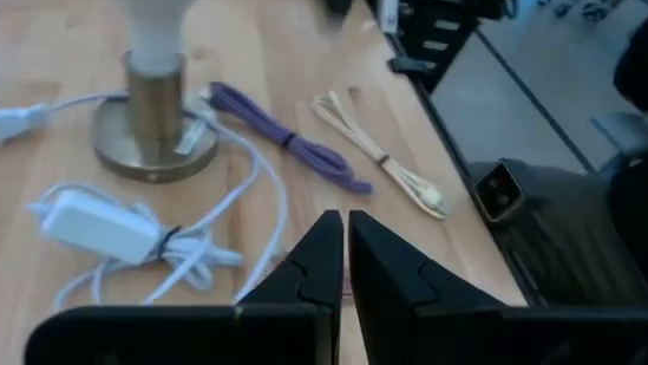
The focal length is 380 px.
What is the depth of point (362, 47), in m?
0.512
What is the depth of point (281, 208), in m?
0.305
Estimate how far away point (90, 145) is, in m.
0.299
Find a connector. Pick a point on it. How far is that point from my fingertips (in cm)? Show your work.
Where the fingertips would meet: at (342, 223), depth ≈ 11.0 cm
Connector: at (10, 123), depth ≈ 27.4 cm
Ahead = object depth - fingertip depth = 27.4 - 11.0 = 16.4 cm
Right of the fingertips ≈ -22.6 cm
Down from the fingertips ≈ -4.3 cm
Distance = √(ahead² + right² + down²) = √(16.4² + (-22.6)² + (-4.3)²) = 28.3 cm
